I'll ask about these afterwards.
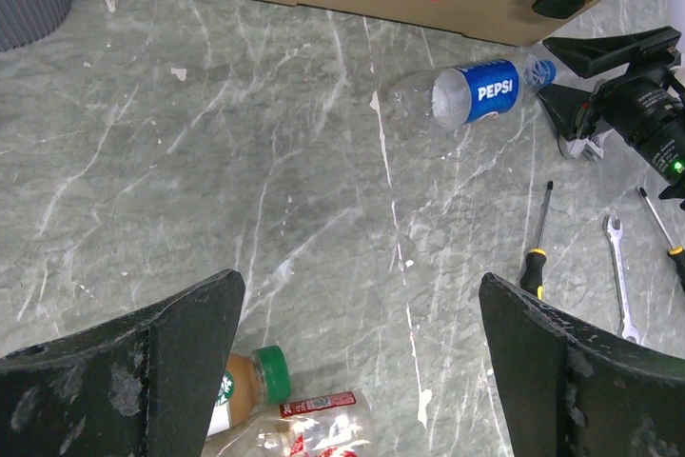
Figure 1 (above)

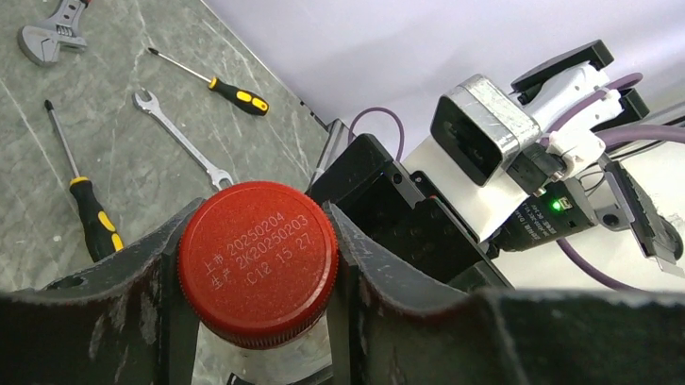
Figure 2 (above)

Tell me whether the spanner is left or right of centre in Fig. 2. Left
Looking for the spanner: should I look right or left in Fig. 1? Right
